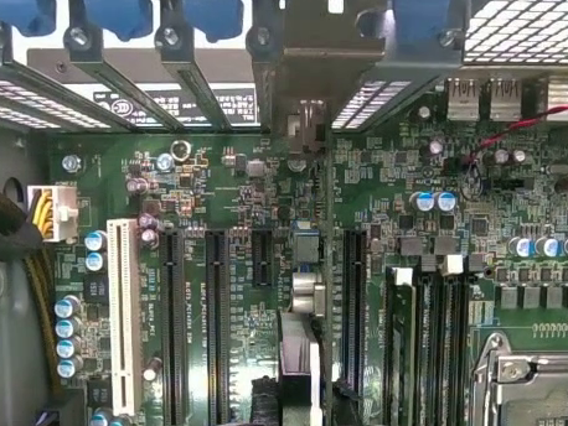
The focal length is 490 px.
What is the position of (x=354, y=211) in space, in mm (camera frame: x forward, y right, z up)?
(221, 32, 1)

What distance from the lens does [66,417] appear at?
0.660ft

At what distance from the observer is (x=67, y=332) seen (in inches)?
8.34

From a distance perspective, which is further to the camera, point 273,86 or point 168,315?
point 168,315

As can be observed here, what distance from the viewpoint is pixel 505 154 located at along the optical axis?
20.8 cm

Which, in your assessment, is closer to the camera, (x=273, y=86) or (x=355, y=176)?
(x=273, y=86)

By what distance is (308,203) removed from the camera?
0.725ft

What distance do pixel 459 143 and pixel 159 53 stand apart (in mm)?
151

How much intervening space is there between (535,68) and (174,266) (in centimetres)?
16.5

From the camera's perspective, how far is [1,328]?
7.44 inches

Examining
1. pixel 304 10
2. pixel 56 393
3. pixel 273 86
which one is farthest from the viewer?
pixel 56 393

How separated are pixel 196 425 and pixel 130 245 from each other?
0.291 ft

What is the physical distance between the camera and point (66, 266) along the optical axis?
0.715 feet

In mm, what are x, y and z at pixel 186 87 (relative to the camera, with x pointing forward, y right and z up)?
(138, -27, 35)

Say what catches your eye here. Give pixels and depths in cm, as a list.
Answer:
- green motherboard (479, 188): 22.1 cm
- gpu (301, 374): 12.9 cm
- grey metal bracket (311, 52): 10.9 cm

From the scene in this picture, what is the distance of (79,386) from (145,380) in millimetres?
31

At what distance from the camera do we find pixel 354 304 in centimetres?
22.0

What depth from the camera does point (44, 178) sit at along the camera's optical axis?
0.722ft
